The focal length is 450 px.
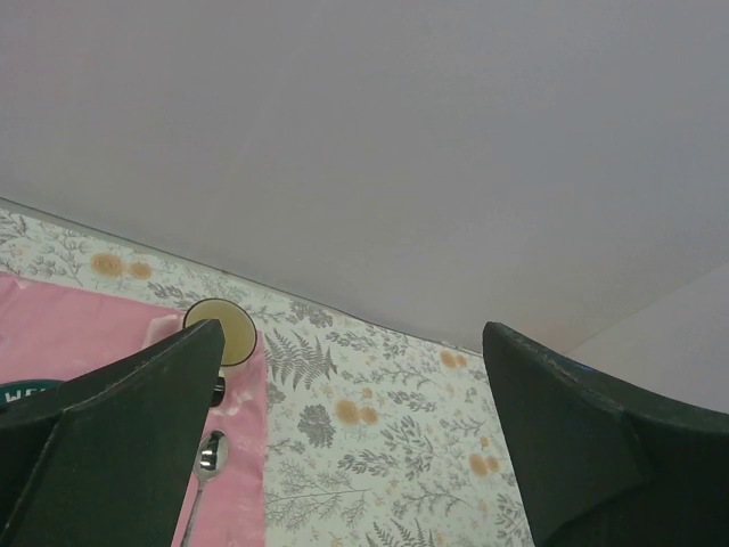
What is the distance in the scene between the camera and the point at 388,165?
1.958 feet

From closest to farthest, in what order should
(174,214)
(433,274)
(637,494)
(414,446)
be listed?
(637,494) → (174,214) → (414,446) → (433,274)

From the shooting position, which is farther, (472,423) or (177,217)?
(472,423)

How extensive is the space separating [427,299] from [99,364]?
0.525m

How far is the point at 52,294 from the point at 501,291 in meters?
0.687

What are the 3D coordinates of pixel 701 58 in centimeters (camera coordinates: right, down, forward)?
(40.8, -25.9, 52.2)

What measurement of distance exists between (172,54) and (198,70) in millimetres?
29

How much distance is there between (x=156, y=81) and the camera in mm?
487

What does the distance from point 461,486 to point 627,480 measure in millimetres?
705

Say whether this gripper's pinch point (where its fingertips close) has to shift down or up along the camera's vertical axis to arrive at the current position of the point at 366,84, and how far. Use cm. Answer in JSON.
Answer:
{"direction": "up", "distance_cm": 24.0}

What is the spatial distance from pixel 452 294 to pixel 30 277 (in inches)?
24.77

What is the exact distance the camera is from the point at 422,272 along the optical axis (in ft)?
2.484

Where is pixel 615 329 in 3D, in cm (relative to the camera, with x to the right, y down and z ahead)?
(54.3, 10.9, 92.4)

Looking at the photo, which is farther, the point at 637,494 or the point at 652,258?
the point at 652,258

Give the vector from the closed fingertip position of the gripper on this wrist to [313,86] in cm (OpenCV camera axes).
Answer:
(-4.6, -23.7, 35.9)

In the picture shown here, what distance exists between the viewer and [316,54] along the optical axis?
0.483m

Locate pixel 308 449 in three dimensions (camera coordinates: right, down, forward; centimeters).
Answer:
(-6.3, 22.6, 58.7)

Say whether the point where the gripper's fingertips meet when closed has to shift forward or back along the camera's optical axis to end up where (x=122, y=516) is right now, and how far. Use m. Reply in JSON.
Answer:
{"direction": "back", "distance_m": 0.061}

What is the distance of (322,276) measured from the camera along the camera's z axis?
73.9 centimetres

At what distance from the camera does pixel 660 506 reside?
0.064 metres

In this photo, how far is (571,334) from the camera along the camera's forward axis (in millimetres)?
950

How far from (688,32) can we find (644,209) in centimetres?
26.9

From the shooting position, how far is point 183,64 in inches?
18.77

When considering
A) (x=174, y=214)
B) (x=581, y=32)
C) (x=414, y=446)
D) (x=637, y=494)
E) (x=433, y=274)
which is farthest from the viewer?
(x=433, y=274)

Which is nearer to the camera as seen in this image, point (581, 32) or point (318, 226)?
point (581, 32)

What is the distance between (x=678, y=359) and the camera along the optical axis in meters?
0.810

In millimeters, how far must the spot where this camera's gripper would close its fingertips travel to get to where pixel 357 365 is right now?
594
